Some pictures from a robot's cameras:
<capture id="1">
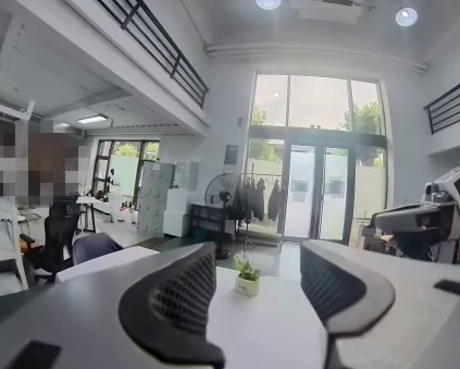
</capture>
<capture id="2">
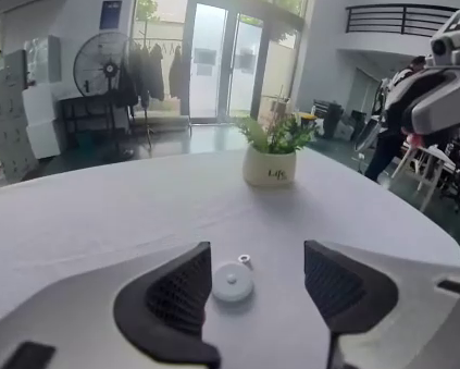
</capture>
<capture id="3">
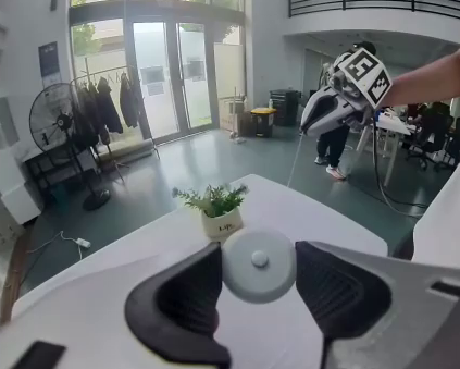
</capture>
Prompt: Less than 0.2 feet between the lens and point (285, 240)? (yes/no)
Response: No.

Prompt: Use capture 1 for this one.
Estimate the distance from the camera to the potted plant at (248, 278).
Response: 2.6 feet.

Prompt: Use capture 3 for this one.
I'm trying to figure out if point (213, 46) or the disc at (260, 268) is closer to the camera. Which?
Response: The disc at (260, 268).

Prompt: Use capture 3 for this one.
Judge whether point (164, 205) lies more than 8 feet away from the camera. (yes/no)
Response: No.

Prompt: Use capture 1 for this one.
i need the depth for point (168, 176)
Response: 12.6 feet.

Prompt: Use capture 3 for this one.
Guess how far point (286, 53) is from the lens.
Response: 12.3 feet.

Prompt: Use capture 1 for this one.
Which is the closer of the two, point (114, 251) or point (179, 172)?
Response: Point (114, 251).

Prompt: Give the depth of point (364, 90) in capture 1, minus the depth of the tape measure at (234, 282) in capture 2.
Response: 10.0 feet.

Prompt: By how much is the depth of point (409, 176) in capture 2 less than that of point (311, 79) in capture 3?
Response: 9.2 feet.

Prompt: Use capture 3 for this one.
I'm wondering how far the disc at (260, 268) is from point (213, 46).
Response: 13.9 feet.

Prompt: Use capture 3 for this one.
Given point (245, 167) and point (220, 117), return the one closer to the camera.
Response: Point (245, 167).

